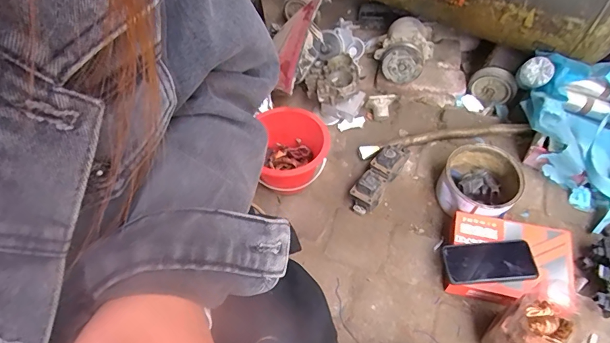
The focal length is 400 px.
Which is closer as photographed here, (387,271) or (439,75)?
(387,271)

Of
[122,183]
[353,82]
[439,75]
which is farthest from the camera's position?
[439,75]

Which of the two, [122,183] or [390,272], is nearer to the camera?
[122,183]

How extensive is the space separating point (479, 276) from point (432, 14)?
60.0cm

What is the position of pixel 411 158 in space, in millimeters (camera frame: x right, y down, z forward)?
(246, -30, 923)

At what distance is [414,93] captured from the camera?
101.7 cm

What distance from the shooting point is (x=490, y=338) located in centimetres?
66.4

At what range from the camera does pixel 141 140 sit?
0.783 feet

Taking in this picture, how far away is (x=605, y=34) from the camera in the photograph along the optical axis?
0.79 m

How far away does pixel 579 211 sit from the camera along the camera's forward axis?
33.35 inches

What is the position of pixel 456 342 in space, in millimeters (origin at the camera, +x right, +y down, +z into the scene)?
(272, 305, 714)

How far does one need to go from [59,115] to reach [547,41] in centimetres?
93.8

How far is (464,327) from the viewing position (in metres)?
0.73

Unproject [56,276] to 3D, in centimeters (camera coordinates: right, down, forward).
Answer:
(-11.9, 5.0, 19.2)

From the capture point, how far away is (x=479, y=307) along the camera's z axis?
0.74 metres

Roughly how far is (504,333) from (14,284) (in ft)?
2.18

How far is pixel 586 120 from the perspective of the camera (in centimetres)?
92.4

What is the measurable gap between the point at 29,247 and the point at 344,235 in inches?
27.13

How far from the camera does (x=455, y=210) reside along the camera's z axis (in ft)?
2.69

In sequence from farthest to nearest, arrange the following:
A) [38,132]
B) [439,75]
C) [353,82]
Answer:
[439,75]
[353,82]
[38,132]

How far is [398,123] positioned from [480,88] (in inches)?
9.20

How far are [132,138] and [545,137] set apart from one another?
0.85m

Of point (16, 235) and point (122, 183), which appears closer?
point (16, 235)
